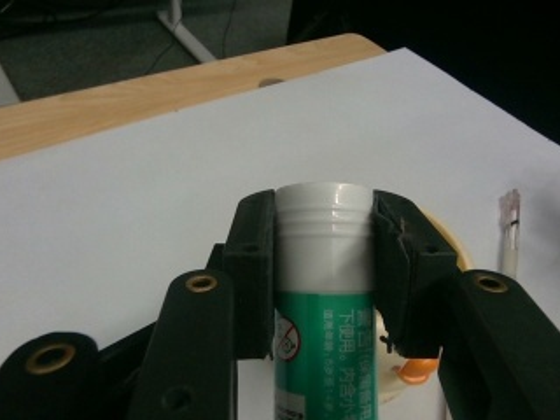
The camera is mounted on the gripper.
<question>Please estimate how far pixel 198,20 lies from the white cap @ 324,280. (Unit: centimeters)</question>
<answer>211.1 cm</answer>
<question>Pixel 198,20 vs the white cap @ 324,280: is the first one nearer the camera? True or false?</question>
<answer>false</answer>
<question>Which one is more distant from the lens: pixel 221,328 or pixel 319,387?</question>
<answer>pixel 319,387</answer>
